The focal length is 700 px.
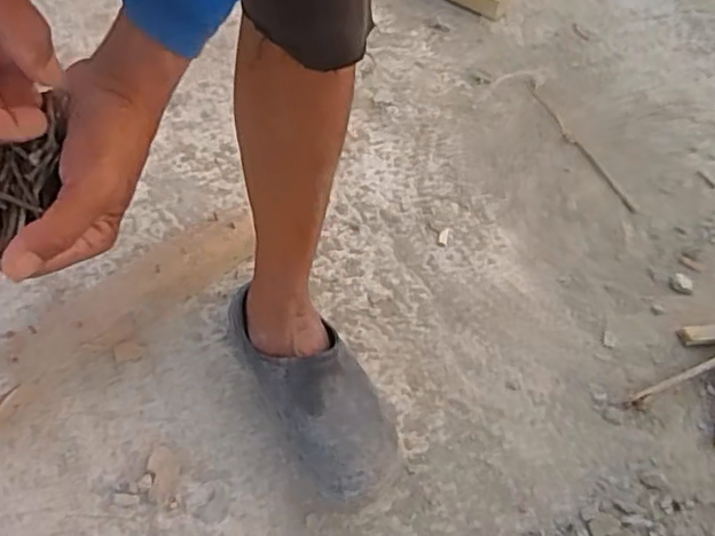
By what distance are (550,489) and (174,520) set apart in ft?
1.226

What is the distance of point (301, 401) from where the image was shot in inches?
26.88

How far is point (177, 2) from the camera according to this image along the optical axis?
14.23 inches

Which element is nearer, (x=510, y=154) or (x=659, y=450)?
(x=659, y=450)

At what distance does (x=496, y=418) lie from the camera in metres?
0.761

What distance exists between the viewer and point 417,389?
773 millimetres

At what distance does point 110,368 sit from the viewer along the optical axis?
751 millimetres

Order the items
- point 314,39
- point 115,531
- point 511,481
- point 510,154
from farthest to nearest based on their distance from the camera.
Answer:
1. point 510,154
2. point 511,481
3. point 115,531
4. point 314,39

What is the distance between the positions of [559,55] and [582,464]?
685 millimetres

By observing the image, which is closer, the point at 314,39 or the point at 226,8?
the point at 226,8

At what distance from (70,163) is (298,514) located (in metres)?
0.449

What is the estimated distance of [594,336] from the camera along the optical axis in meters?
0.833

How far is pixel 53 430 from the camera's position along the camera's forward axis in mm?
707

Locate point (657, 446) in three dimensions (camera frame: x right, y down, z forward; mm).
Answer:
(315, 188, 759)

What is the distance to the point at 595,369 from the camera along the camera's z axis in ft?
2.646

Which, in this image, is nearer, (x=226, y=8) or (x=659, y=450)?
(x=226, y=8)

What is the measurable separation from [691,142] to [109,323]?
0.848 metres

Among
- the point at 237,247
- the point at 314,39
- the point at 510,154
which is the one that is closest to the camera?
the point at 314,39

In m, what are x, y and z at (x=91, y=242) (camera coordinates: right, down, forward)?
(-0.147, -0.014, 0.382)

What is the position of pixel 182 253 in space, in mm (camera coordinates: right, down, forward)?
(-203, -17, 808)

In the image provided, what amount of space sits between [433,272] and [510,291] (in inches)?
3.72

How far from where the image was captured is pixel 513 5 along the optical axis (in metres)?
1.189

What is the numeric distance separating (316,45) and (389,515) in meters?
0.453
